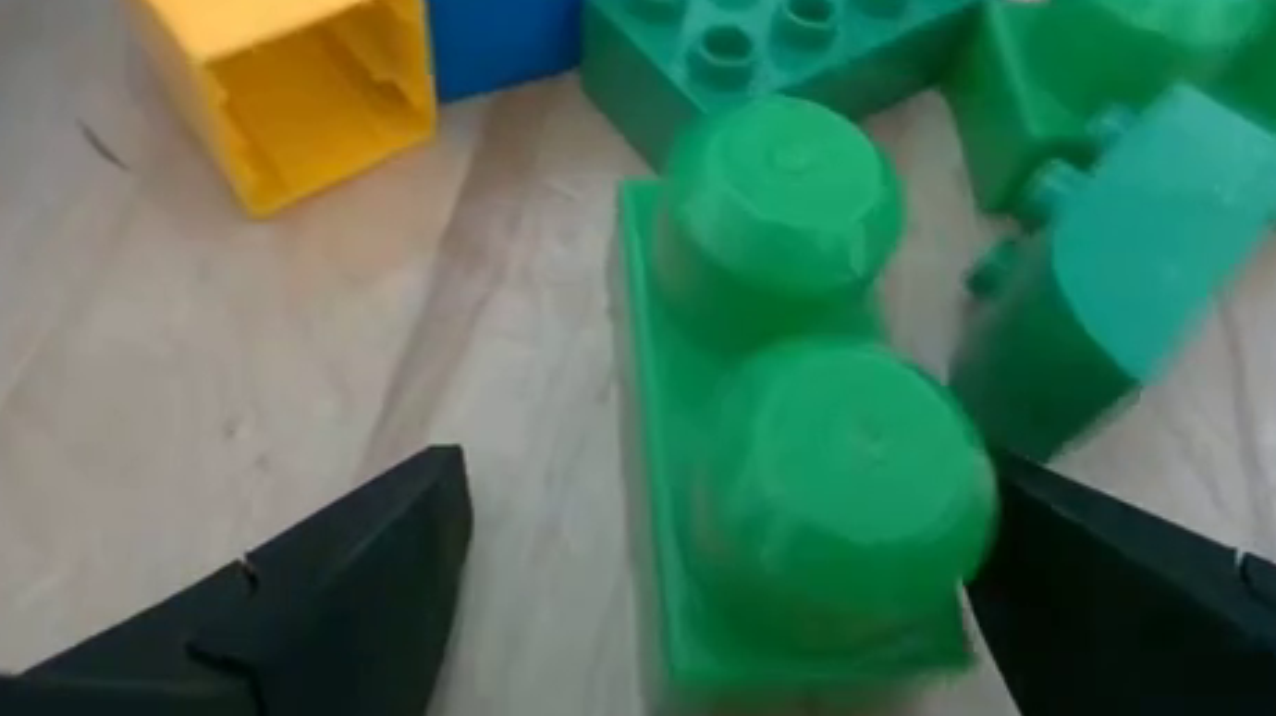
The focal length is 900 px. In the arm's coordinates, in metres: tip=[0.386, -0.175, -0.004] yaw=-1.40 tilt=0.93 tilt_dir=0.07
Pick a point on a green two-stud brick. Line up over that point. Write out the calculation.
Green two-stud brick: at (800, 403)
Where the gripper would land: (697, 473)
Error right in the image ~ 0.002 m
Error up in the image ~ -0.007 m, after correcting for the viewing angle (in raw pixels, the point is above the landing spot)
Image right, in the arm's axes = (cos(yaw), sin(yaw)) = (cos(-1.40), sin(-1.40)) = (0.170, -0.985)
Image up, in the arm's axes = (-sin(yaw), cos(yaw)) = (0.985, 0.170)
Move = error right * image right + error up * image up = 0.002 * (0.170, -0.985) + (-0.007) * (0.985, 0.170) = (-0.007, -0.003) m
Goal = tip + move = (0.386, -0.175) + (-0.007, -0.003) = (0.379, -0.178) m
Length of the move = sqrt((-0.007)**2 + (-0.003)**2) = 0.008 m
Lined up before the move (within 0.02 m)? 0.008 < 0.02, so yes
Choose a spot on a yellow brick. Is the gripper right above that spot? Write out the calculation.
Yellow brick: at (262, 4)
Where the gripper would land: (697, 473)
Error right in the image ~ -0.058 m
Error up in the image ~ 0.048 m
Image right, in the arm's axes = (cos(yaw), sin(yaw)) = (cos(-1.40), sin(-1.40)) = (0.170, -0.985)
Image up, in the arm's axes = (-sin(yaw), cos(yaw)) = (0.985, 0.170)
Move = error right * image right + error up * image up = -0.058 * (0.170, -0.985) + 0.048 * (0.985, 0.170) = (0.037, 0.065) m
Goal = tip + move = (0.386, -0.175) + (0.037, 0.065) = (0.423, -0.110) m
Length of the move = sqrt(0.037**2 + 0.065**2) = 0.075 m
Lined up (within 0.02 m)? 0.075 >= 0.02, so no
